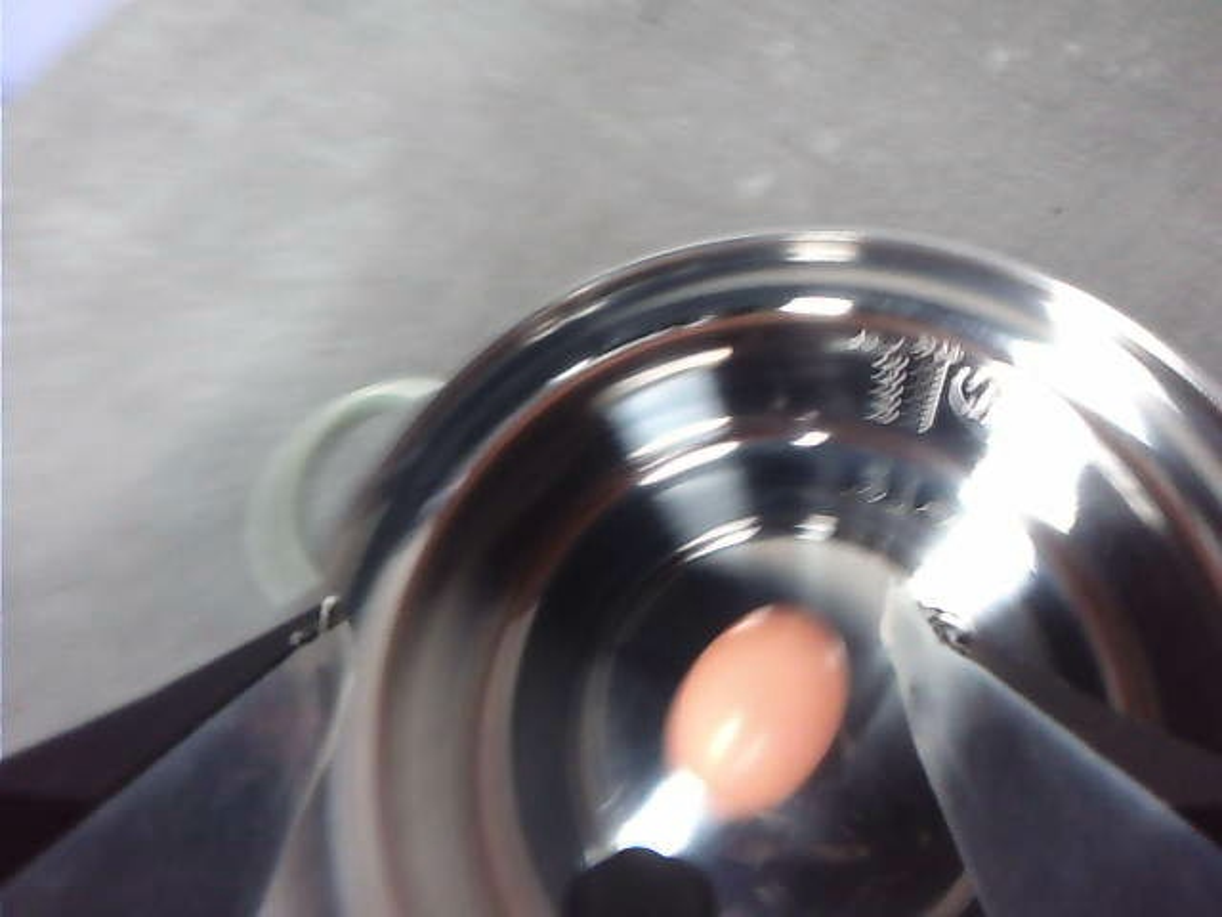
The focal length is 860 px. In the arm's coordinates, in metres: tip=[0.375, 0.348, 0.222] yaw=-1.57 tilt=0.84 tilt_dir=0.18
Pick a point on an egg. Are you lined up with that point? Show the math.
Egg: at (758, 703)
Going straight down, the gripper lands at: (699, 731)
Offset right in the image ≈ 0.017 m
Offset up in the image ≈ 0.006 m
Image right, in the arm's axes = (cos(yaw), sin(yaw)) = (cos(-1.57), sin(-1.57)) = (0.001, -1.000)
Image up, in the arm's axes = (-sin(yaw), cos(yaw)) = (1.000, 0.001)
Move = offset right × image right + offset up × image up = 0.017 × (0.001, -1.000) + 0.006 × (1.000, 0.001) = (0.006, -0.017) m
Goal = tip + move = (0.375, 0.348) + (0.006, -0.017) = (0.381, 0.331) m
Distance to move = √(0.006² + (-0.017)²) = 0.018 m
Lined up (within 0.02 m)? 0.018 < 0.02, so yes
